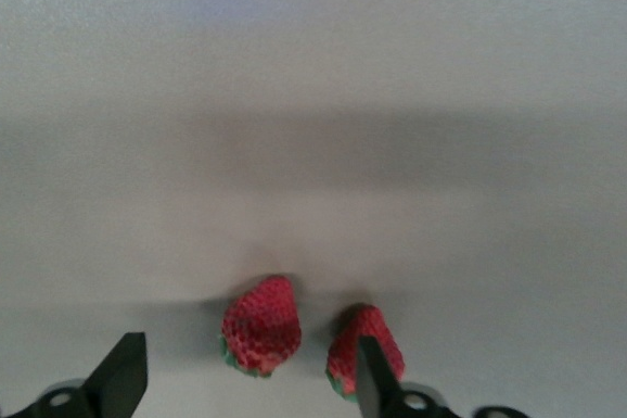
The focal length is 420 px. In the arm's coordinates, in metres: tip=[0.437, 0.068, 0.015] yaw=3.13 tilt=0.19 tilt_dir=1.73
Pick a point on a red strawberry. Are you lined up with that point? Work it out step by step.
Red strawberry: at (261, 332)
Going straight down, the gripper lands at: (255, 346)
Error right in the picture: about 0.003 m
Error up in the picture: about 0.004 m
Picture right, in the arm's axes = (cos(yaw), sin(yaw)) = (cos(3.13), sin(3.13)) = (-1.000, 0.012)
Picture up, in the arm's axes = (-sin(yaw), cos(yaw)) = (-0.012, -1.000)
Move = error right * picture right + error up * picture up = 0.003 * (-1.000, 0.012) + 0.004 * (-0.012, -1.000) = (-0.003, -0.004) m
Goal = tip + move = (0.437, 0.068) + (-0.003, -0.004) = (0.434, 0.064) m
Distance to move = sqrt((-0.003)^2 + (-0.004)^2) = 0.005 m
Lined up (within 0.02 m)? 0.005 < 0.02, so yes
